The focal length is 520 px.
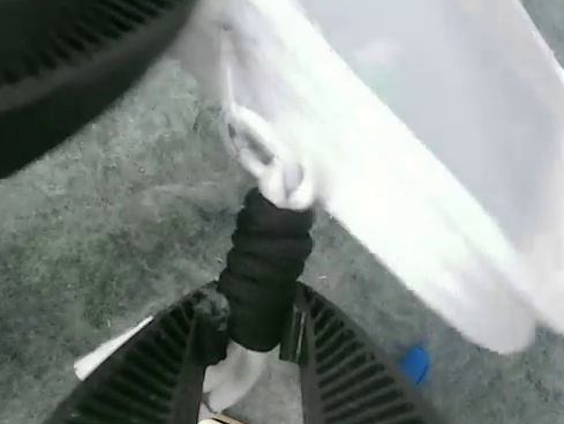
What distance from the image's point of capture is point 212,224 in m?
0.244

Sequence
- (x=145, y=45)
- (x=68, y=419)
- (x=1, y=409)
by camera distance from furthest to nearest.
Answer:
(x=1, y=409)
(x=145, y=45)
(x=68, y=419)

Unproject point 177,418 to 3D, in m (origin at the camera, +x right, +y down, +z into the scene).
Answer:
(-0.018, 0.036, 0.091)

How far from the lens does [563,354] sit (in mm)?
249

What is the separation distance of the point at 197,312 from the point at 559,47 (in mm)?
264

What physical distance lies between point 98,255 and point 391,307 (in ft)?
0.450

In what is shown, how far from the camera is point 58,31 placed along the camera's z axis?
0.322ft

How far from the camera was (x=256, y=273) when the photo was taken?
0.403 ft

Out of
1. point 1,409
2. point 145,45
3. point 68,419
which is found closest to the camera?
point 68,419

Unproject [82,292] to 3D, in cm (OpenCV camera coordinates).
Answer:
(-8.9, 3.6, 23.2)

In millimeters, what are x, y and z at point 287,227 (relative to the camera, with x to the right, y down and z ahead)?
(1, 4, 124)

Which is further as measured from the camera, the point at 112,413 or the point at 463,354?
the point at 463,354

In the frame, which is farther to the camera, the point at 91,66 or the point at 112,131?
the point at 112,131

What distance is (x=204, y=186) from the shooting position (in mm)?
247

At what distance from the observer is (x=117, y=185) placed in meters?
0.243

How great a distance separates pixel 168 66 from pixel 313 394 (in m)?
0.201

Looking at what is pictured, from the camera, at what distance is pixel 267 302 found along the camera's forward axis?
0.123m

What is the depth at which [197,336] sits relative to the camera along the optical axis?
0.115 metres

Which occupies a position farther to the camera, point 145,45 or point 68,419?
point 145,45

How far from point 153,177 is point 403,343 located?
14.0cm

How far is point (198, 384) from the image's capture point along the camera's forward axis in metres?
0.112

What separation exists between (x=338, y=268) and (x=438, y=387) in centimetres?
7.1

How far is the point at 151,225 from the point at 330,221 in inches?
3.31
